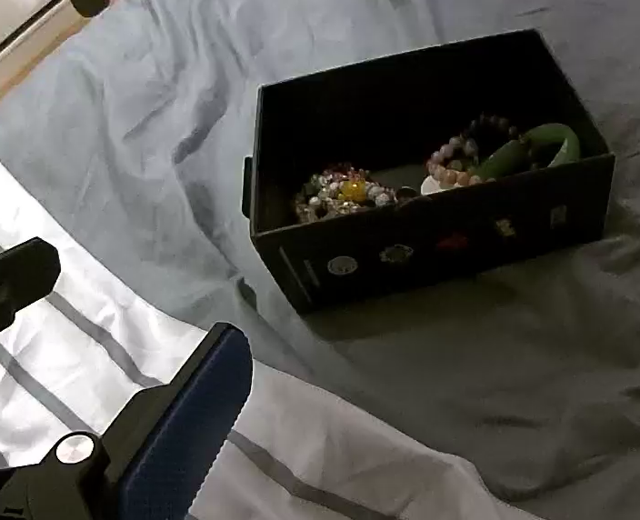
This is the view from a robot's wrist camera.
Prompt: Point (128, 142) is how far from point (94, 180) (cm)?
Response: 3.6 cm.

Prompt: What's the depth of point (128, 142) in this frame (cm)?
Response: 36.7 cm.

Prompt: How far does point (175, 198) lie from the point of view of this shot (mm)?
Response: 337 mm.

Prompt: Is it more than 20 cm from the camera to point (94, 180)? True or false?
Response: True.

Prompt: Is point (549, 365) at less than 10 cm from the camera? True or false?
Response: False.

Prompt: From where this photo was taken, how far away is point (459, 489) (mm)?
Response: 200 mm.

